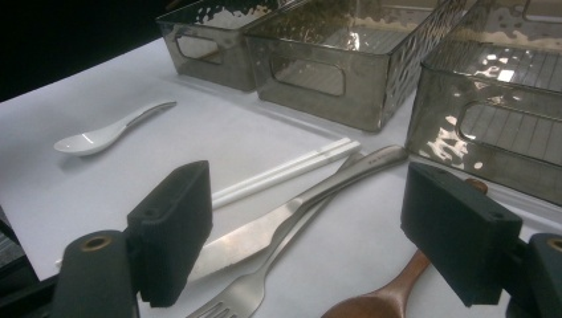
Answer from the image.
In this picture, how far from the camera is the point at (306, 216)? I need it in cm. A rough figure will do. 21
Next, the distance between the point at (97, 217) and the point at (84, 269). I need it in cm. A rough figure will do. 22
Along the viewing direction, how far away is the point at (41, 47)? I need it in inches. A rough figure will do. 23
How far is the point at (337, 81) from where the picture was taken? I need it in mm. 275
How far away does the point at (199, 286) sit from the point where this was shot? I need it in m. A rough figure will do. 0.18
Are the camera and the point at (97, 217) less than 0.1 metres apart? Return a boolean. False
